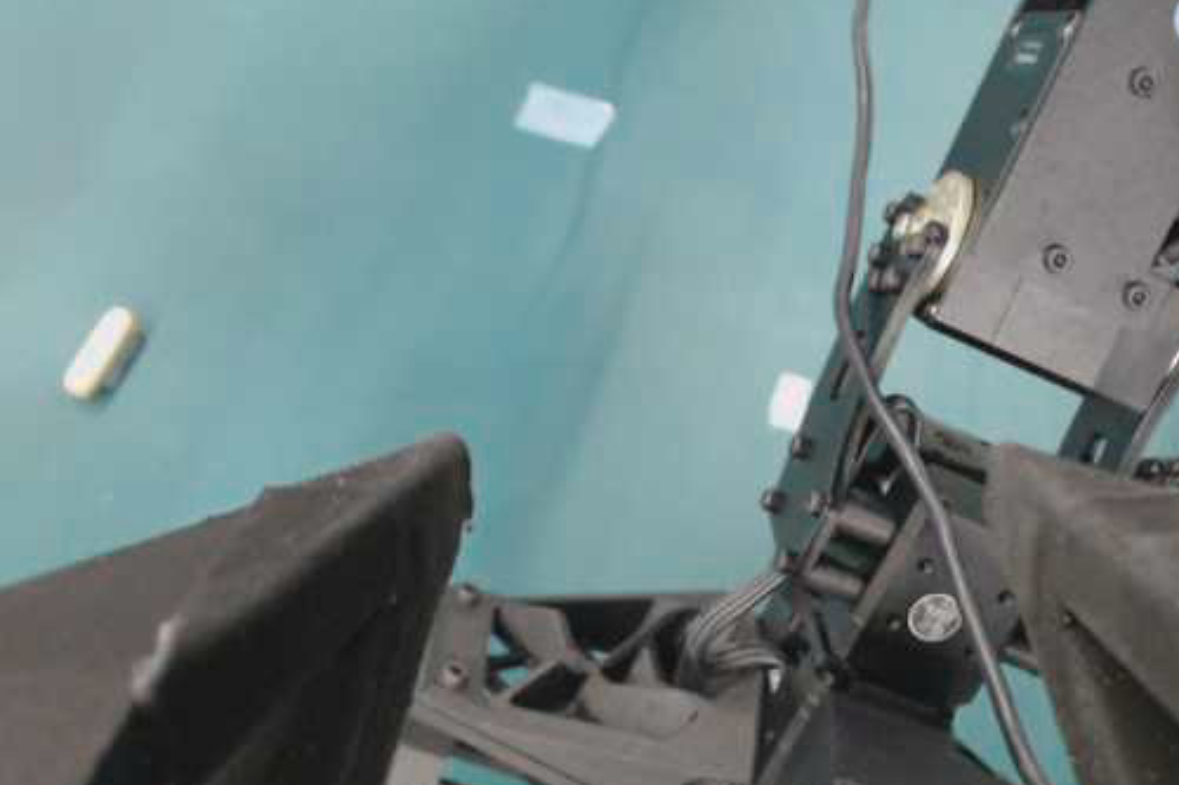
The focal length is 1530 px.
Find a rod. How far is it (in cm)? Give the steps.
Pixel: (102, 350)
Endpoints: (75, 399), (137, 310)
Apparent size = sqrt((137 - 75)^2 + (399 - 310)^2) = 108 px
Physical size: about 2.9 cm
Depth = focal length * physical size / apparent size = 1530 * 2.9 / 108 = 41.1 cm
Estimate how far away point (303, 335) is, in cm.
41.9
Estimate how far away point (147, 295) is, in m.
0.410
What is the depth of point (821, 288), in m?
0.478
